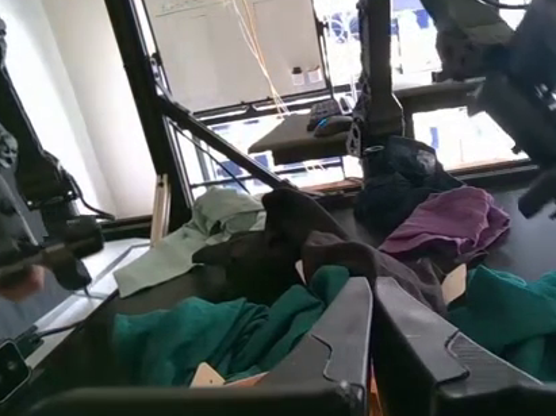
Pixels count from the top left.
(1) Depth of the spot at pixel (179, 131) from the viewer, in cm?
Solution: 80.5 cm.
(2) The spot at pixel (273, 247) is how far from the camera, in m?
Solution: 0.513 m.
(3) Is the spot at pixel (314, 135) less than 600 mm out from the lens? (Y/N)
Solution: N.
